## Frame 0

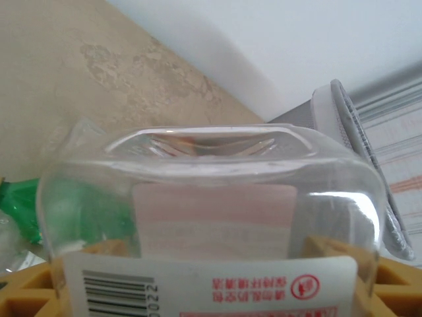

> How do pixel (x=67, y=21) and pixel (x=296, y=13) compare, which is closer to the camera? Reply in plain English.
Of pixel (x=67, y=21) and pixel (x=296, y=13), the lower depth value goes to pixel (x=67, y=21).
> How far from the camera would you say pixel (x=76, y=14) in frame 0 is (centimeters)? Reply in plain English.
The image puts pixel (x=76, y=14) in frame 0 at a depth of 40.5 centimetres.
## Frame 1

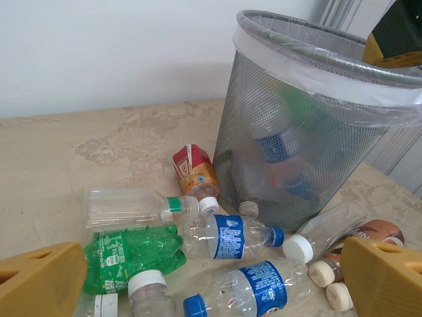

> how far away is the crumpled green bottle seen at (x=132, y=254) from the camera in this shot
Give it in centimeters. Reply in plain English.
Measured from the camera, the crumpled green bottle seen at (x=132, y=254) is 30.1 centimetres away.
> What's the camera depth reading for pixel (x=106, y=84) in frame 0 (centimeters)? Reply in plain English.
From the lens, pixel (x=106, y=84) in frame 0 is about 40.3 centimetres away.
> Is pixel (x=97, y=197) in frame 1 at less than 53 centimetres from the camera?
yep
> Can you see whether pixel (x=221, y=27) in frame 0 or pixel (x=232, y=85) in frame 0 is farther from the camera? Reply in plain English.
Of pixel (x=221, y=27) in frame 0 and pixel (x=232, y=85) in frame 0, the more remote from the camera is pixel (x=232, y=85) in frame 0.
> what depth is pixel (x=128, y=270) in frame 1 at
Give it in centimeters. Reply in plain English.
The range from the camera to pixel (x=128, y=270) in frame 1 is 28.7 centimetres.
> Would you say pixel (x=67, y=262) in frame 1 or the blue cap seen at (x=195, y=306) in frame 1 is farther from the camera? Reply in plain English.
Of pixel (x=67, y=262) in frame 1 and the blue cap seen at (x=195, y=306) in frame 1, the one farther from the camera is the blue cap seen at (x=195, y=306) in frame 1.
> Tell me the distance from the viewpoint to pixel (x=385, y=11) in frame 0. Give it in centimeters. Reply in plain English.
The camera is separated from pixel (x=385, y=11) in frame 0 by 57.0 centimetres.
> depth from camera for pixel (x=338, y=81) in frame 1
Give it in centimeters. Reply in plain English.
Pixel (x=338, y=81) in frame 1 appears at a camera distance of 25.4 centimetres.
